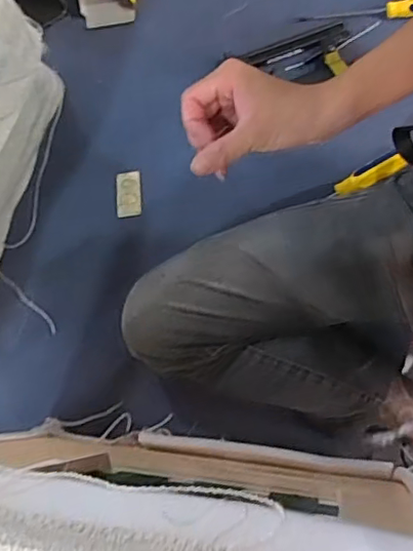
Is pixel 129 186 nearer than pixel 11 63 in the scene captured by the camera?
No

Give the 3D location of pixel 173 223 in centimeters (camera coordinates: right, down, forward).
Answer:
(-4.2, -7.2, 78.1)

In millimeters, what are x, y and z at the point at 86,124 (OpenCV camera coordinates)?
(-171, -218, 831)

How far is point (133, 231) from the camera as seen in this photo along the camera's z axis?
789 mm

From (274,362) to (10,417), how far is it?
0.344m

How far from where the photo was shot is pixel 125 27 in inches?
33.28

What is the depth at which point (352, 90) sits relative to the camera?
443 mm

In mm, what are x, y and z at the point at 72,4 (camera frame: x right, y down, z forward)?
(-204, -410, 851)

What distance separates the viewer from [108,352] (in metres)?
0.769

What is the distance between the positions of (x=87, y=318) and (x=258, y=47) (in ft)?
1.431

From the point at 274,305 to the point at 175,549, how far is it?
0.363 meters

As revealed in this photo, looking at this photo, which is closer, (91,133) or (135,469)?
(135,469)

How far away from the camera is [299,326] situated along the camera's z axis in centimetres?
65.3

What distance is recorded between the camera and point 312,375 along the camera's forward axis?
63.6 centimetres

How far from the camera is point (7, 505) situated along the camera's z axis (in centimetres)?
33.0

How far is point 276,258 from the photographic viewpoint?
624 mm

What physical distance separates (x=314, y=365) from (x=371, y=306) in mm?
90

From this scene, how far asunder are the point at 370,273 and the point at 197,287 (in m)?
0.187

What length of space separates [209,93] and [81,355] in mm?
429

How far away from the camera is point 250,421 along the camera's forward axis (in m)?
0.689

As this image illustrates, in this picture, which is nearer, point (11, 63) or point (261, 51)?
point (11, 63)
